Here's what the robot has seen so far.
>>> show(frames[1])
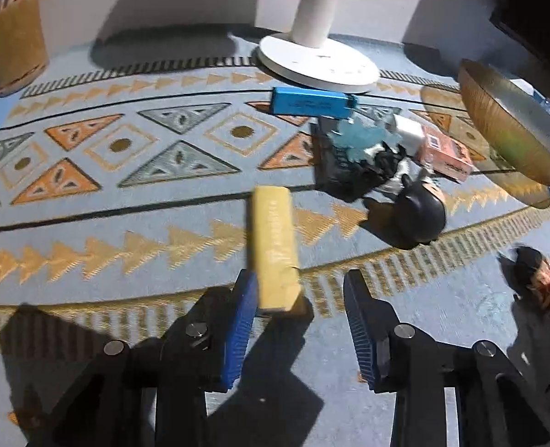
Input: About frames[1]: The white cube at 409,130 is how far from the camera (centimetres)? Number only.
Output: 21.3
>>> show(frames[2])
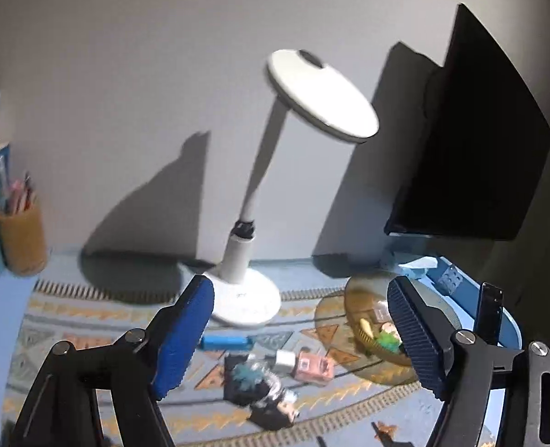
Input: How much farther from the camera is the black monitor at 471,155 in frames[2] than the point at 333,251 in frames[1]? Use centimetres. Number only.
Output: 37.9
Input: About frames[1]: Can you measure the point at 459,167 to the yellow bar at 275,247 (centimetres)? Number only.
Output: 19.6
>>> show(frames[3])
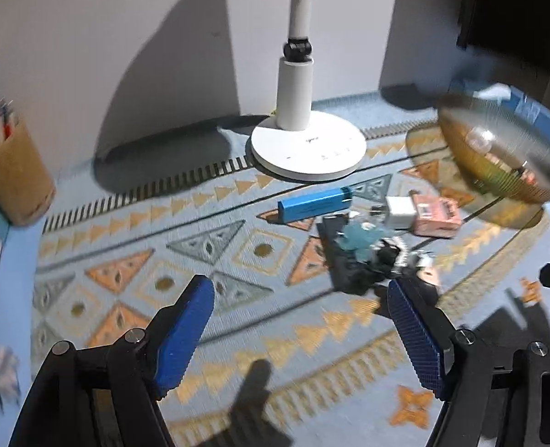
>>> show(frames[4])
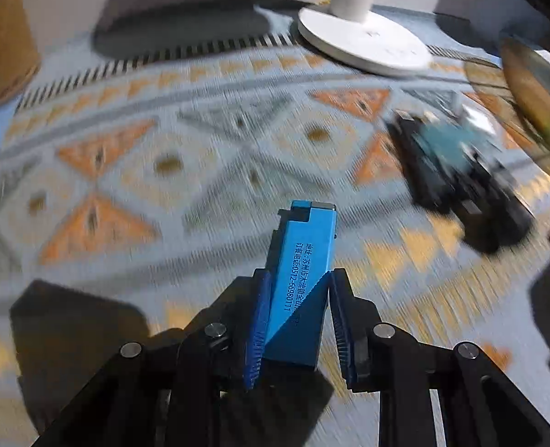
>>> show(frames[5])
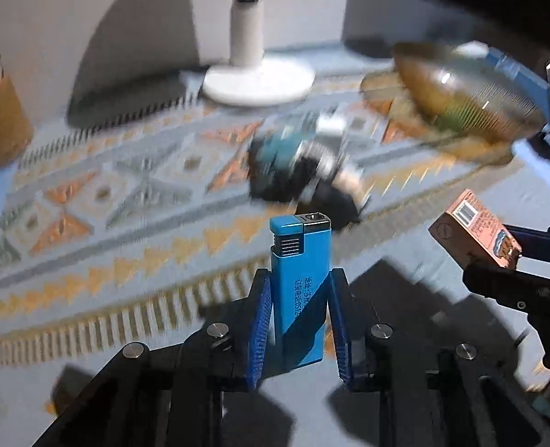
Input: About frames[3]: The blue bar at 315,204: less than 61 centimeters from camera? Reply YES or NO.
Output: YES
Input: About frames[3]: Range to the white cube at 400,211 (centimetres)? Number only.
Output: 26.0
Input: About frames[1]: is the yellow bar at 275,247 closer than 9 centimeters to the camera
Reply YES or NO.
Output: NO
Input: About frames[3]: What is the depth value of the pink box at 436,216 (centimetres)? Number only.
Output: 26.3
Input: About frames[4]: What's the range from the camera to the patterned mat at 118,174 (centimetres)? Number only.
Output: 15.0
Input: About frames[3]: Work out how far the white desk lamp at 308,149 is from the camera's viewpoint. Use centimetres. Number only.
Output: 34.4
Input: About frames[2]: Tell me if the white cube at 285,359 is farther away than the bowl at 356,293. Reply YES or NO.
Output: NO
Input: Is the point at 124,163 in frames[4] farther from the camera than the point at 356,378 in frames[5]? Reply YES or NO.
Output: YES
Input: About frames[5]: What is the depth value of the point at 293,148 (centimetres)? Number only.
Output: 23.2
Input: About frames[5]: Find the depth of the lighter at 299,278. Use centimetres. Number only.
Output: 11.3
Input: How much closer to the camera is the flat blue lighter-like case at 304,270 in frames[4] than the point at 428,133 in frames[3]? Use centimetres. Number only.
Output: 29.6
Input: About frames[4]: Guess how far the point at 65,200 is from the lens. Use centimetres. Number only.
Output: 13.8
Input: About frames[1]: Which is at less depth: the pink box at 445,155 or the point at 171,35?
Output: pink box at 445,155
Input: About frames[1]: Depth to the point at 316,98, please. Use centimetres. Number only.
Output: 22.5
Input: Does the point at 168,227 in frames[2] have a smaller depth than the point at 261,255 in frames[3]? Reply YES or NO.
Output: NO
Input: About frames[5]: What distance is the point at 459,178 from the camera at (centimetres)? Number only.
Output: 25.8
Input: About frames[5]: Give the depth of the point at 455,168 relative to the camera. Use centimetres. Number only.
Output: 26.9
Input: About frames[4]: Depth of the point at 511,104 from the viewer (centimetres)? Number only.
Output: 26.0
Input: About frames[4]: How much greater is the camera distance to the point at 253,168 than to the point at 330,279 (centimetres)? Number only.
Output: 4.6
